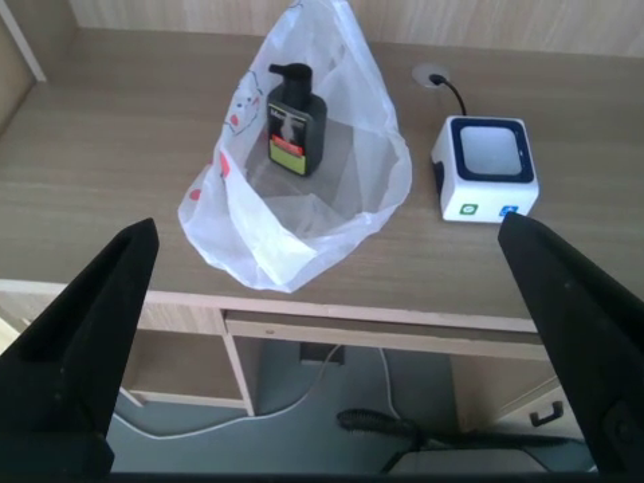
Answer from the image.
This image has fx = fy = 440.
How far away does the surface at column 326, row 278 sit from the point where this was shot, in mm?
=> About 470 mm.
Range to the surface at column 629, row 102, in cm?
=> I'd estimate 68.3 cm.
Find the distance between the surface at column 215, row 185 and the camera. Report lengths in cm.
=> About 46.0 cm.
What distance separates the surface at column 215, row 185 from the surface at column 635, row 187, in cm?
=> Close to 50.8 cm.
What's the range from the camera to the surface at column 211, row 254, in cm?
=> 43.2 cm.
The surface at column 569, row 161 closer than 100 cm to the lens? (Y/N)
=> Y.
